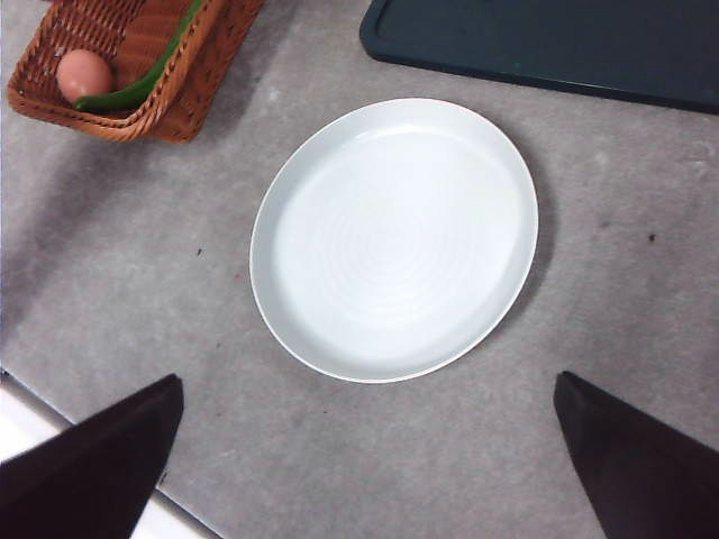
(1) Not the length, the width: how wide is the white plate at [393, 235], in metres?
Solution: around 0.187 m
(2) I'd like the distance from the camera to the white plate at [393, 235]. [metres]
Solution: around 0.327 m
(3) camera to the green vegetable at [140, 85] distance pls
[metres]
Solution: around 0.406 m
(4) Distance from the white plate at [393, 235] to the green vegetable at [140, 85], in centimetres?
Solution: around 24.6 cm
